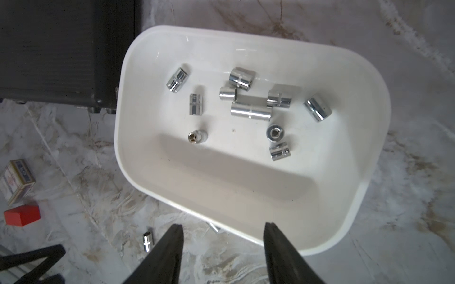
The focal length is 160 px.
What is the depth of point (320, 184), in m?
0.180
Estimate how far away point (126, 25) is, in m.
0.209
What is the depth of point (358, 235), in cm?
18.3
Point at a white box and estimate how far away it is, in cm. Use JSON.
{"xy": [222, 187], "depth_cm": 21.3}
